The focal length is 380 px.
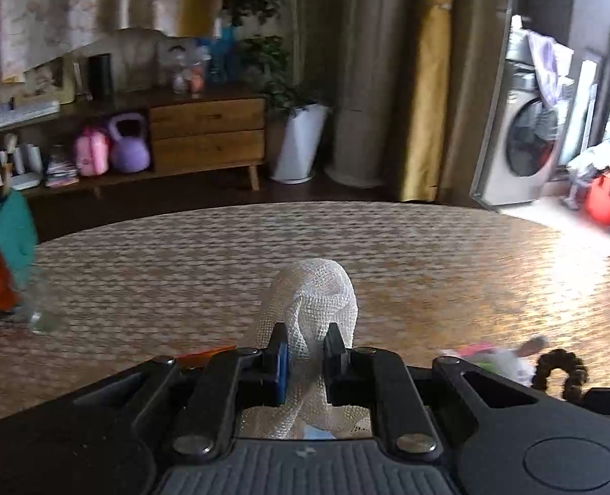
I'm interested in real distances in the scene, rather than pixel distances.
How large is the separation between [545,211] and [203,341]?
230.8 cm

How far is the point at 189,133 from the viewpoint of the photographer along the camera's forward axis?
1526mm

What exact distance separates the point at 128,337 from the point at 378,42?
5.217 ft

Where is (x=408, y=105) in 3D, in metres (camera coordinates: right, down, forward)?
(0.462, -0.635, 1.585)

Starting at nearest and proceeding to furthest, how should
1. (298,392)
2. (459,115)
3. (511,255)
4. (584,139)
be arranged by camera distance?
(298,392)
(511,255)
(459,115)
(584,139)

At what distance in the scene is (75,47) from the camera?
1291 millimetres

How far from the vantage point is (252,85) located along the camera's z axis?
1691 mm

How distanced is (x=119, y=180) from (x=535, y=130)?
2138mm

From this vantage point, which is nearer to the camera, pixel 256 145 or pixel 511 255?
pixel 511 255

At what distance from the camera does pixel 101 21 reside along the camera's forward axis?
1281 mm

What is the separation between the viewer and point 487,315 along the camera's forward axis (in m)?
0.493

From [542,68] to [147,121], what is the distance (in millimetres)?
1927

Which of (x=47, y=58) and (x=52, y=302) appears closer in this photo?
(x=52, y=302)

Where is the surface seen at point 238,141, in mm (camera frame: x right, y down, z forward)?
(-296, -471, 1638)

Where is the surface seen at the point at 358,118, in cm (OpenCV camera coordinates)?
(25.8, -61.7, 174.9)

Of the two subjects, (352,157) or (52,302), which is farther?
(352,157)

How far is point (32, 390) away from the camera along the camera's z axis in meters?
0.331

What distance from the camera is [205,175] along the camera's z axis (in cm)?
186.0

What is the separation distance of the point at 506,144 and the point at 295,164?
111.0cm

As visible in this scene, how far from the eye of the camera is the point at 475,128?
5.226 feet

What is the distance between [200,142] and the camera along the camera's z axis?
156.6cm

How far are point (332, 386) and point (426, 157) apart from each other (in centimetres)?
175.4

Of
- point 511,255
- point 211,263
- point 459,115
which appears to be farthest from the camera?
point 459,115
